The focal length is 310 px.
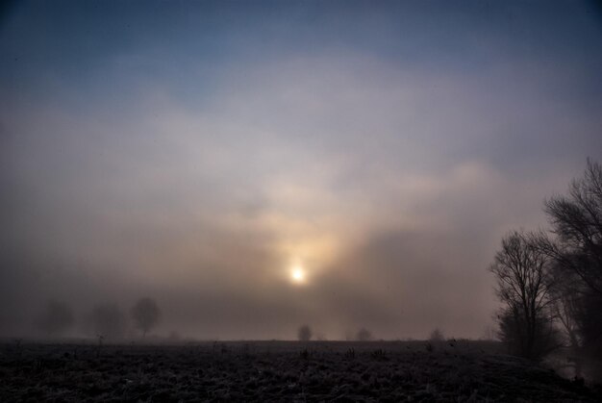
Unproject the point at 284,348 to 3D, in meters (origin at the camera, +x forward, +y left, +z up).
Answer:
(26.25, 1.44, -12.58)

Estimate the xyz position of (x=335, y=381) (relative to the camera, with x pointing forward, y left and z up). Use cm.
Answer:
(1467, -163, -860)

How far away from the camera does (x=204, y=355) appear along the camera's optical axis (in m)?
19.9

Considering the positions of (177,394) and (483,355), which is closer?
(177,394)

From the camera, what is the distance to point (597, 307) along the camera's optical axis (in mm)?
23406

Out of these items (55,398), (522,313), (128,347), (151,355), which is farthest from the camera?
(522,313)

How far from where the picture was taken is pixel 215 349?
23828 mm

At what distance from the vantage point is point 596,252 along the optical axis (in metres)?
21.8

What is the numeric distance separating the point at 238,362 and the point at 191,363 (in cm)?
261

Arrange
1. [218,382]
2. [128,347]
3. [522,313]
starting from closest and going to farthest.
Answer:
[218,382], [128,347], [522,313]

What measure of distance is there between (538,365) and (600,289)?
717cm

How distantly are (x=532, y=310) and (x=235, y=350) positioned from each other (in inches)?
1056

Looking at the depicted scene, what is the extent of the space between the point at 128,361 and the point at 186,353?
4105 mm

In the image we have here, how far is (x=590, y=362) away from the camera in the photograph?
29.2 metres

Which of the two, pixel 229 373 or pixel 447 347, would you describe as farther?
pixel 447 347

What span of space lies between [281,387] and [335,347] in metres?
15.5

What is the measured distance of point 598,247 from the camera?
859 inches

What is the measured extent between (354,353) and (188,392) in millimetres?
12870

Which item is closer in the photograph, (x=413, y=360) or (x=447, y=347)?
(x=413, y=360)

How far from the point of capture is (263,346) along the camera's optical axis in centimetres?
2867

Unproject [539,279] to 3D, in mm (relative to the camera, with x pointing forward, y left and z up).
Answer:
(29156, -22699, -7399)

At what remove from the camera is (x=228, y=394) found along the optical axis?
41.6 ft

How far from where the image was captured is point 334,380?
48.4 ft
